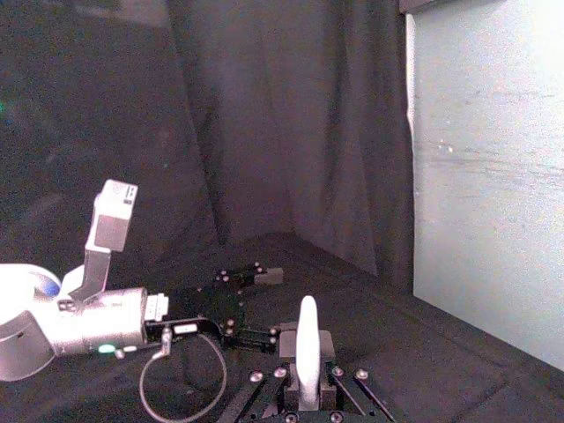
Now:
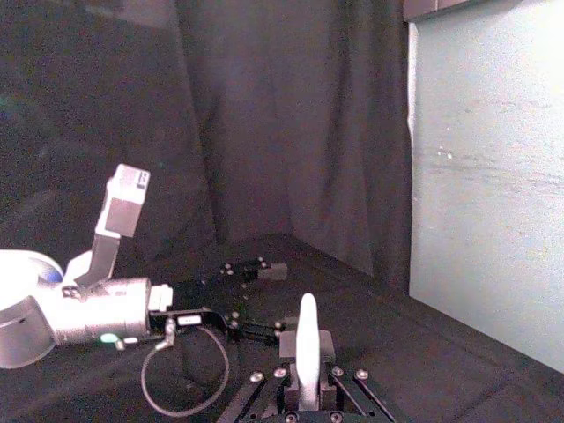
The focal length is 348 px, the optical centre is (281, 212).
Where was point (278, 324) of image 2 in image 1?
[273, 331]
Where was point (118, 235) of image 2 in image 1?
[108, 250]
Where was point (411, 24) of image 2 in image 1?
[408, 15]
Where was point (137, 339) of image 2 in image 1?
[135, 348]
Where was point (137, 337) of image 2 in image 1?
[135, 345]
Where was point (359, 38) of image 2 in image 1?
[355, 32]
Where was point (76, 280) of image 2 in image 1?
[70, 294]
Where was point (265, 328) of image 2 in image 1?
[260, 334]
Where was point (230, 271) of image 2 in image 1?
[226, 278]
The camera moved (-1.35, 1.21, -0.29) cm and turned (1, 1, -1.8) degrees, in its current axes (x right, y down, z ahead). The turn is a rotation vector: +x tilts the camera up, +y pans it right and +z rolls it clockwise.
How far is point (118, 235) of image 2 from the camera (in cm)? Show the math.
Same point in image 1: (108, 250)
Lens distortion: small
With the camera's turn undone = (108, 250) rotated by (-1, -1, 1.8) degrees = (99, 251)
Disparity in x = 99 - 118 = -19 px
Pixels from centre = 99 - 281 = -182 px
Depth = (focal length · move right - pixels from centre · move ahead) / disparity = (348 · (-1.35) - (-182) · (-0.29)) / (-19) = (-469.8 - 52.78) / (-19) = -522.58 / (-19) = 27.5 cm
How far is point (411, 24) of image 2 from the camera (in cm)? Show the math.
Same point in image 1: (408, 15)
Lens distortion: small
With the camera's turn undone = (408, 15) rotated by (-1, -1, 1.8) degrees = (406, 28)
Disparity in x = 406 - 411 = -5 px, too small to triangulate
Depth ≈ 78.2 cm
